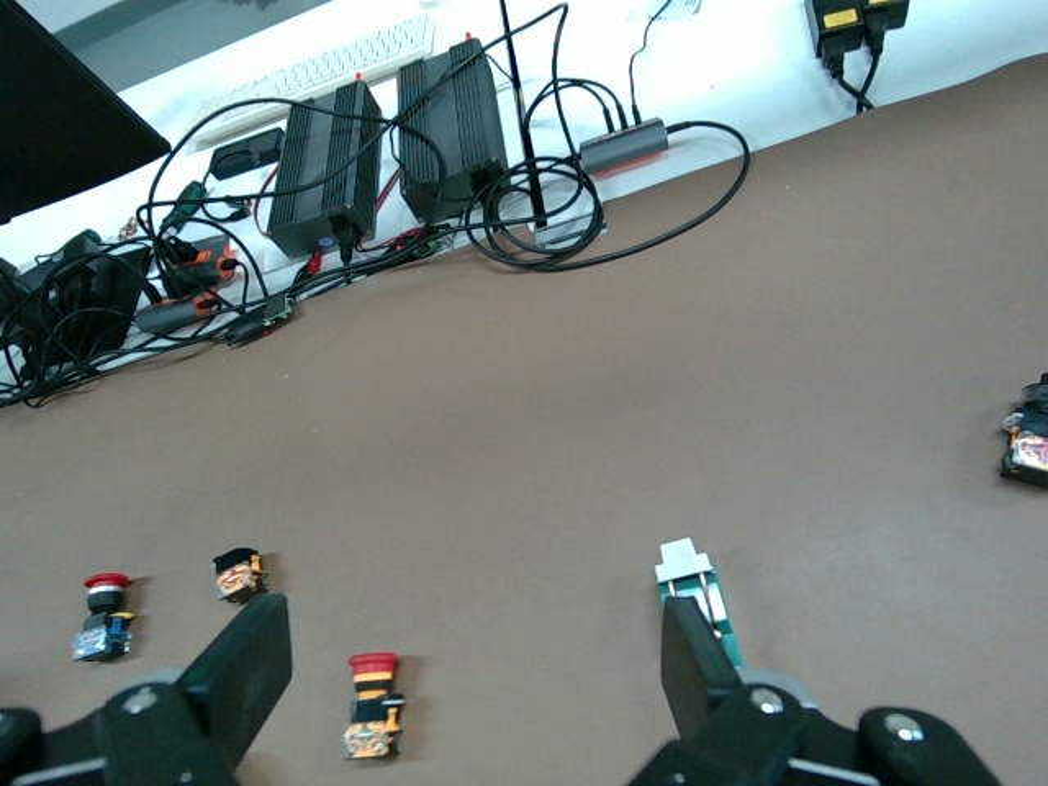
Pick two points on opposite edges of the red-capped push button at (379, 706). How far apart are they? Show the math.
Actual size: about 3.7 cm
Endpoints: (352, 704), (401, 708)
Size in pixels = sqrt((401 - 352)^2 + (708 - 704)^2) = 49 px
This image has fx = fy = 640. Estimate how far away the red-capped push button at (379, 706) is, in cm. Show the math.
Distance = focal length * actual size / size in pixels = 640 * 3.7 / 49 = 48.3 cm
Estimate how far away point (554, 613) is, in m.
0.500
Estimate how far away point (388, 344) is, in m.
0.685
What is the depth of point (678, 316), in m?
0.589
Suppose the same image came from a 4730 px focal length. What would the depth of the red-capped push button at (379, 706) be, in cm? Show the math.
Distance = focal length * actual size / size in pixels = 4730 * 3.7 / 49 = 357.2 cm
